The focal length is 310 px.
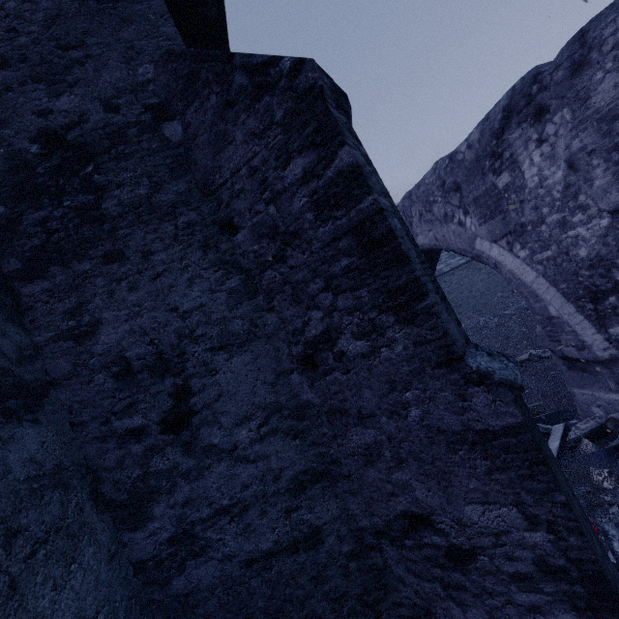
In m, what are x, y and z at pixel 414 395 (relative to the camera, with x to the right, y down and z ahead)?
(0.83, 0.68, 2.46)

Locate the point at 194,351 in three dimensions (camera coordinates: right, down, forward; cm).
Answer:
(-109, 40, 293)

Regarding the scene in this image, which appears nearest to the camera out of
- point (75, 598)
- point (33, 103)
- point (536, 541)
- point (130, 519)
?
point (75, 598)

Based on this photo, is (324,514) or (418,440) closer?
(418,440)

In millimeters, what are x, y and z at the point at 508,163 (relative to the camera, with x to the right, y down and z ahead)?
(2544, -1863, 3961)

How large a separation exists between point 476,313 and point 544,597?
49.8ft

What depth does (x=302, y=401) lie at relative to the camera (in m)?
2.97

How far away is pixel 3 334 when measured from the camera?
97.7 inches

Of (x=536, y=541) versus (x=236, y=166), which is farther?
(x=236, y=166)

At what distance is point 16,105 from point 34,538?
373 centimetres

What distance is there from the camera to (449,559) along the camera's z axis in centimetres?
255

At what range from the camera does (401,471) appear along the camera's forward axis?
103 inches

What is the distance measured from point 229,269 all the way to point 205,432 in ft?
5.11

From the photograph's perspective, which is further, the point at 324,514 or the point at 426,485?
the point at 324,514

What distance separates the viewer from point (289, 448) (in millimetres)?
2932

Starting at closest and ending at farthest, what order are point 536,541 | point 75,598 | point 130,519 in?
point 75,598, point 536,541, point 130,519

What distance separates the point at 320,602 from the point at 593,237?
4.58 meters

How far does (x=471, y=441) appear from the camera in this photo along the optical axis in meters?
2.32

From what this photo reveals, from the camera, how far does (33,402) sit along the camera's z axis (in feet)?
8.05

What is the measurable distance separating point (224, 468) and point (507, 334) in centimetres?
983

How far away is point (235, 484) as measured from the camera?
112 inches

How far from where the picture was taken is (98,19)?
3182 mm

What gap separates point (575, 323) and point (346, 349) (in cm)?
338
